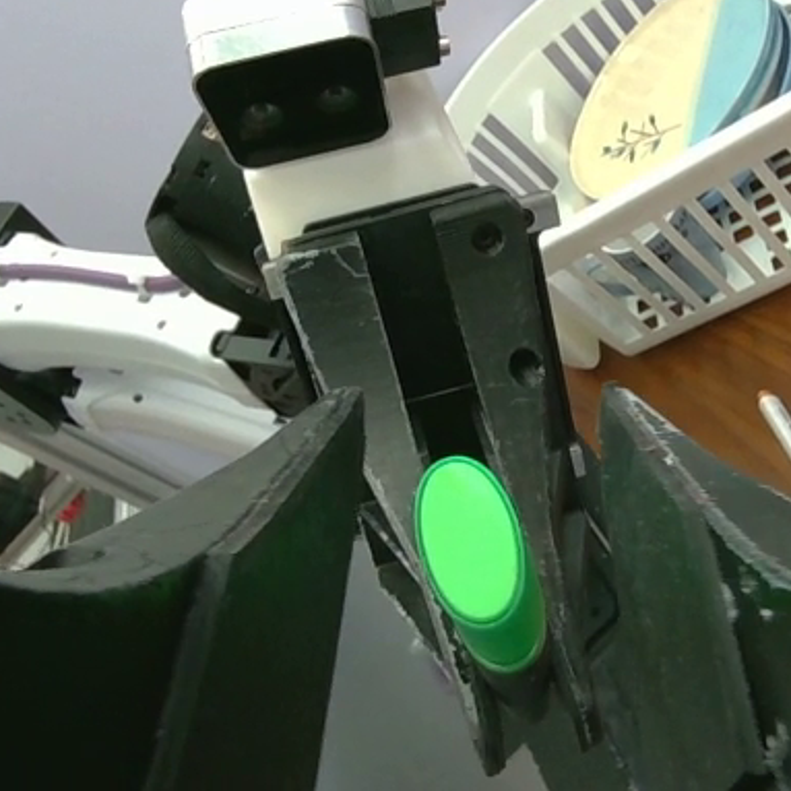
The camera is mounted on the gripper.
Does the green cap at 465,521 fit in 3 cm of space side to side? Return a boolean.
True
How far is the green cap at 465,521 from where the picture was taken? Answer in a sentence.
I'd estimate 12.0 cm.
